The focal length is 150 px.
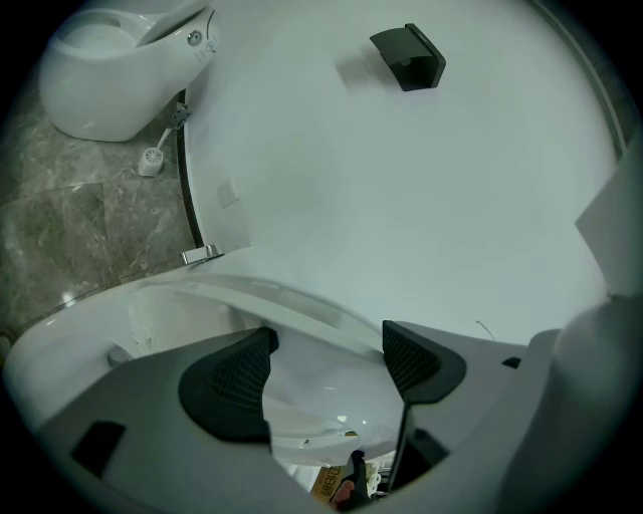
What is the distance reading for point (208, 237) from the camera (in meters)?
0.58

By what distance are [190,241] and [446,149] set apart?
1.03 metres

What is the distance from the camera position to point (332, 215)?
395mm

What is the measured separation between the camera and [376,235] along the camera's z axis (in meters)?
0.38

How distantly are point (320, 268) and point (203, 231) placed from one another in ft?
1.89

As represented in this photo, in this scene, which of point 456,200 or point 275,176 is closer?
point 456,200

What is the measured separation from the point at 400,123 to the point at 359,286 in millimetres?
445

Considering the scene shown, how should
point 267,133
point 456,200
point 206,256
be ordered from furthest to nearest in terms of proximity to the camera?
point 267,133 → point 456,200 → point 206,256

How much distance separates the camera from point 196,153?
0.49 metres

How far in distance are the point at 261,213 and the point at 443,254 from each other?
53.9cm

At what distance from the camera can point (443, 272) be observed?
34.3 centimetres

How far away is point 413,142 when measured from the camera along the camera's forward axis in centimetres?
28.3

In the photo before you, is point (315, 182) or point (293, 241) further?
point (293, 241)

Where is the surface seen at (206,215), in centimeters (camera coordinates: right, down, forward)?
(-50.6, -17.4, 55.0)

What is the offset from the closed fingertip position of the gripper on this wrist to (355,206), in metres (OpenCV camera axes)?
(0.071, -0.178, 0.260)

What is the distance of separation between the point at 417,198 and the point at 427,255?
146 millimetres

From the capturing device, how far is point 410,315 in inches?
15.84

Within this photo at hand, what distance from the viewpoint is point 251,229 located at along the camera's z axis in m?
0.49

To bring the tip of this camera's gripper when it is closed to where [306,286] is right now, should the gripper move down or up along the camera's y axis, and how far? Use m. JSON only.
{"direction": "down", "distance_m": 0.047}

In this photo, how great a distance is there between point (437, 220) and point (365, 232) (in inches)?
7.28

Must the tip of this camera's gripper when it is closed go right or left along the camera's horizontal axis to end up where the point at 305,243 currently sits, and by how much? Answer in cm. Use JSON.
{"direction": "left", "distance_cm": 6.1}

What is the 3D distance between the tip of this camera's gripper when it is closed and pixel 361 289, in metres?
0.34

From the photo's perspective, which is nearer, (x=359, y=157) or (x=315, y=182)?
(x=359, y=157)

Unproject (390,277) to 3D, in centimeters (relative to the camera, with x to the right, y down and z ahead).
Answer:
(18.0, 6.0, 39.2)

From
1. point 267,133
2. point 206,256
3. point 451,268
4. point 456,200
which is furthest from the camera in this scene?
point 267,133

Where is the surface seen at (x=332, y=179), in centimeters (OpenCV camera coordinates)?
(2.1, -19.8, 36.8)

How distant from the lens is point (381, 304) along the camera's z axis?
421mm
